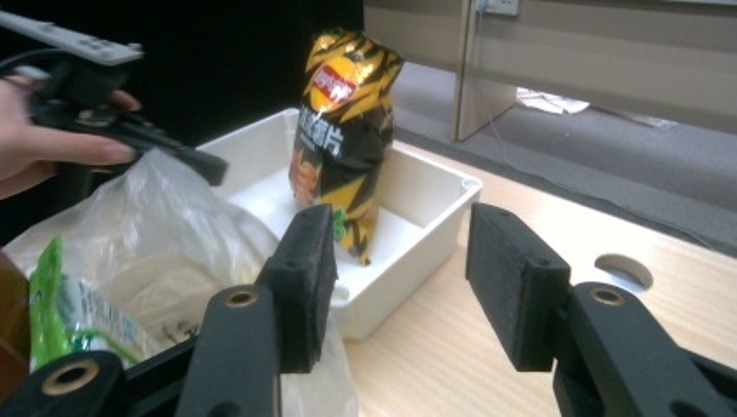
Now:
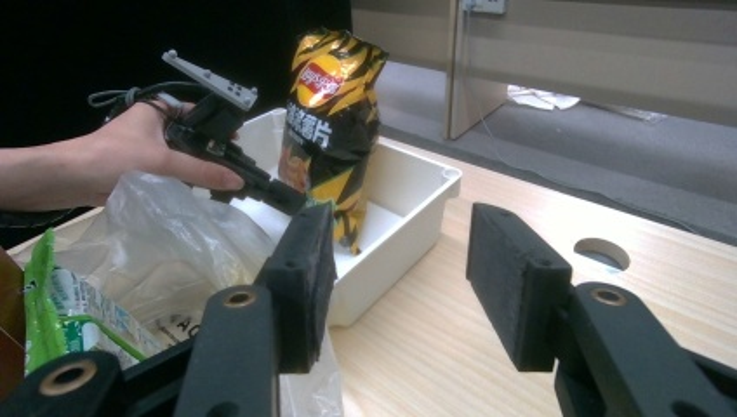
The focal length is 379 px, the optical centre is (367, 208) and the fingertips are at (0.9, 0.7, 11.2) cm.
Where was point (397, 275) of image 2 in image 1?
[411, 287]
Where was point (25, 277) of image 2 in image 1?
[30, 287]
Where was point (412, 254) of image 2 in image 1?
[427, 265]
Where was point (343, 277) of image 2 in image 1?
[356, 289]
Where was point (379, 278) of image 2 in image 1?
[393, 290]
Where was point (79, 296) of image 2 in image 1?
[86, 308]
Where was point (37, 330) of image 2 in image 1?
[43, 347]
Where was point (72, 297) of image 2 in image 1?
[79, 310]
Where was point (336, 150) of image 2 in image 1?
[347, 158]
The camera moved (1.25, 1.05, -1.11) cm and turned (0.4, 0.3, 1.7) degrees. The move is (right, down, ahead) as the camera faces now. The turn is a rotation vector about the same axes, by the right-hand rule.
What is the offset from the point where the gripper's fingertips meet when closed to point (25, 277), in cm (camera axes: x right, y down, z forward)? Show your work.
Match in image 1: (30, 287)
Lens distortion: small
With the camera's turn undone = (30, 287) rotated by (-0.4, -0.3, -1.7) degrees = (28, 300)
Disparity in y = 300 - 277 = 23 px
Pixels from centre = 300 - 208 = 92 px
Depth = (focal length * move down - pixels from centre * move ahead) / disparity = (379 * 1.05 - 92 * (-1.11)) / 23 = (397.95 - (-102.12)) / 23 = 500.07 / 23 = 21.7 cm
Right of the camera ~ -19.8 cm
Down from the camera ~ 4.0 cm
From the fingertips = (right, down, depth) - fingertips = (-19.8, 4.0, 21.7) - (0.9, 0.7, 11.2) = (-20.7, 3.3, 10.5) cm
Between the fingers? no
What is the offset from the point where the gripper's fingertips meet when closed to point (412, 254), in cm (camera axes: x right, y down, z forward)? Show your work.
Match in image 1: (427, 265)
Lens distortion: small
With the camera's turn undone = (427, 265) rotated by (-0.4, -0.3, -1.7) degrees = (427, 266)
Disparity in x = 427 - 412 = 15 px
Pixels from centre = 427 - 367 = 60 px
Depth = (focal length * move right - pixels from centre * move ahead) / disparity = (379 * 1.25 - 60 * (-1.11)) / 15 = (473.75 - (-66.6)) / 15 = 540.35 / 15 = 36.0 cm
Right of the camera = (x - centre x) * depth / focal length = (412 - 367) * 36.0 / 379 = 4.3 cm
Down from the camera = (y - centre y) * depth / focal length = (254 - 208) * 36.0 / 379 = 4.4 cm
From the fingertips = (right, down, depth) - fingertips = (4.3, 4.4, 36.0) - (0.9, 0.7, 11.2) = (3.4, 3.7, 24.8) cm
Between the fingers? no
